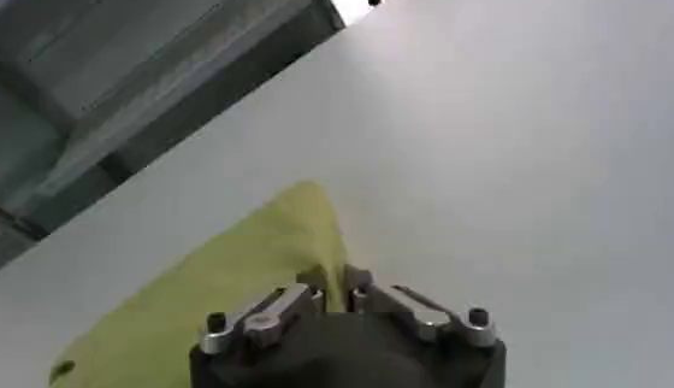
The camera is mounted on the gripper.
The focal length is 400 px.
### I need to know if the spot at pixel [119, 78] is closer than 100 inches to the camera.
yes

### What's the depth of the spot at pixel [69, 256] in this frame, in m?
0.505 meters

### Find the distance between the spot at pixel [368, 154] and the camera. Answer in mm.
312 millimeters

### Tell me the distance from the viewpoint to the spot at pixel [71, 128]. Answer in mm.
1293 millimeters

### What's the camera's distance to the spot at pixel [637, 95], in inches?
8.9 inches

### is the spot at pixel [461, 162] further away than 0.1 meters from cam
yes

